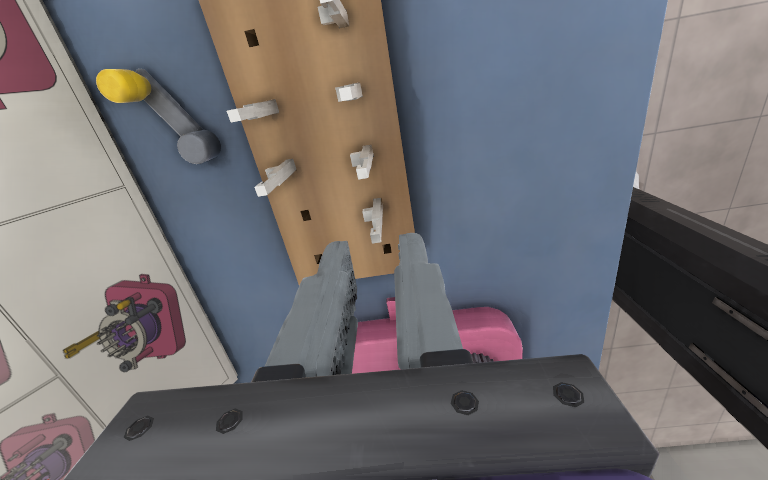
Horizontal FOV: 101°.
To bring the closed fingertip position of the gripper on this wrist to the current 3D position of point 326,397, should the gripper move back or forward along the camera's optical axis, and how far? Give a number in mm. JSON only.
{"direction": "back", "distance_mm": 92}

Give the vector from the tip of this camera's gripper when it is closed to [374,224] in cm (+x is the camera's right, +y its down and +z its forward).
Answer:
(-0.2, -2.0, 3.7)

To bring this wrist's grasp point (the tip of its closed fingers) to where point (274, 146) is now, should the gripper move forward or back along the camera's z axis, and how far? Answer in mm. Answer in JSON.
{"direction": "forward", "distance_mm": 51}

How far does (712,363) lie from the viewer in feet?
1.57

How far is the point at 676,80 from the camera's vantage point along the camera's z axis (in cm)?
91.8

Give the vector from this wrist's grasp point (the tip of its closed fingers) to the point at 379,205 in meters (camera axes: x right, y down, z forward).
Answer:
(0.000, -0.033, 0.054)

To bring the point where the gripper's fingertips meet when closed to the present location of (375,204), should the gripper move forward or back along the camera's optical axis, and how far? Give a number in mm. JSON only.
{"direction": "forward", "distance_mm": 57}

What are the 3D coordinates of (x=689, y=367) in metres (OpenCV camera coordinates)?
(0.500, 0.208, 0.522)

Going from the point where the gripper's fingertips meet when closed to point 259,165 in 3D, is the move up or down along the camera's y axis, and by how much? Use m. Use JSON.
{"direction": "up", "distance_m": 0.060}

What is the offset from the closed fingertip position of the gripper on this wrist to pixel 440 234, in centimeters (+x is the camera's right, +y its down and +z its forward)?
(4.9, -1.5, 10.7)

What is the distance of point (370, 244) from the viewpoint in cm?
23.5

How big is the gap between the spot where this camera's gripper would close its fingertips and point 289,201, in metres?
0.10

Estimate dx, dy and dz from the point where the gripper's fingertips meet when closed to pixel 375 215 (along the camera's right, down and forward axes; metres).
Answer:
(-0.002, -0.026, 0.039)

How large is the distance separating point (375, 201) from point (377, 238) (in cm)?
5.0

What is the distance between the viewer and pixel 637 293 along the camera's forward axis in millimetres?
628

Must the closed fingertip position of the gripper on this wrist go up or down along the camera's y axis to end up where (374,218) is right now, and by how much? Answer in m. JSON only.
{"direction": "up", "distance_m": 0.024}

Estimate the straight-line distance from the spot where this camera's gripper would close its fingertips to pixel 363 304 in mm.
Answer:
148

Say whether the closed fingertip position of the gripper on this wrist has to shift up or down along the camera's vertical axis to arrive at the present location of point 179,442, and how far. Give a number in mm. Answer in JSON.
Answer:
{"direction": "down", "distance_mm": 25}
